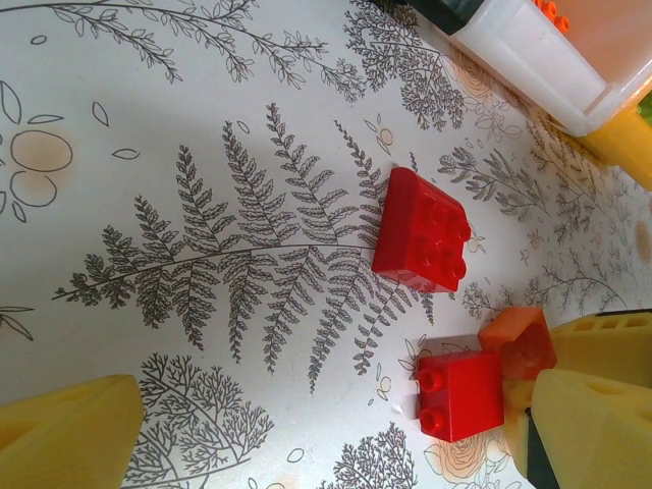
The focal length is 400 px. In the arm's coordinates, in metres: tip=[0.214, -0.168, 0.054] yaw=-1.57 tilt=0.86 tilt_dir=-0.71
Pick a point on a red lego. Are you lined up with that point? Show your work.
Red lego: at (424, 226)
Where the gripper would land if it went straight down: (255, 370)
Gap right in the picture ≈ 0.060 m
Gap up in the picture ≈ 0.050 m
Picture right, in the arm's axes = (cos(yaw), sin(yaw)) = (cos(-1.57), sin(-1.57)) = (0.001, -1.000)
Picture up, in the arm's axes = (-sin(yaw), cos(yaw)) = (1.000, 0.001)
Move = gap right * picture right + gap up * picture up = 0.060 * (0.001, -1.000) + 0.050 * (1.000, 0.001) = (0.050, -0.060) m
New position = tip + move = (0.214, -0.168) + (0.050, -0.060) = (0.264, -0.228) m
Length of the move = sqrt(0.050^2 + (-0.060)^2) = 0.078 m
Lined up (within 0.02 m)? 0.078 >= 0.02, so no
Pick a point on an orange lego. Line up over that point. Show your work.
Orange lego: at (517, 335)
Where the gripper would land if it went straight down: (255, 370)
Gap right in the picture ≈ 0.121 m
Gap up in the picture ≈ 0.006 m
Picture right, in the arm's axes = (cos(yaw), sin(yaw)) = (cos(-1.57), sin(-1.57)) = (0.001, -1.000)
Picture up, in the arm's axes = (-sin(yaw), cos(yaw)) = (1.000, 0.001)
Move = gap right * picture right + gap up * picture up = 0.121 * (0.001, -1.000) + 0.006 * (1.000, 0.001) = (0.006, -0.121) m
New position = tip + move = (0.214, -0.168) + (0.006, -0.121) = (0.220, -0.289) m
Length of the move = sqrt(0.006^2 + (-0.121)^2) = 0.121 m
Lined up before moving (within 0.02 m)? 0.121 >= 0.02, so no
